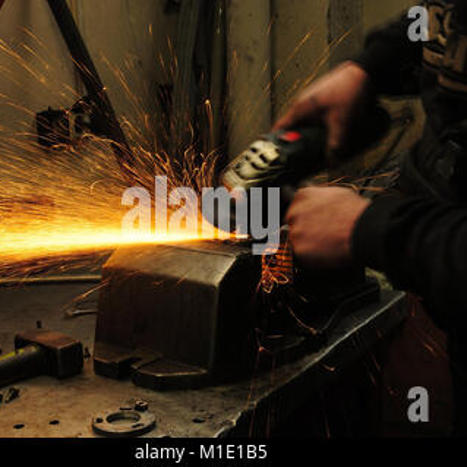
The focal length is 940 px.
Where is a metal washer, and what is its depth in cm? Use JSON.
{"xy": [123, 423], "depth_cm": 113.2}
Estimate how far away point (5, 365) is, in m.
1.228
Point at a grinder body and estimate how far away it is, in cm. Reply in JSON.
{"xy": [299, 154], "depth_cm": 120.1}
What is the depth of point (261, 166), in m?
1.187
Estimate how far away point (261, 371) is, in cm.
127.2
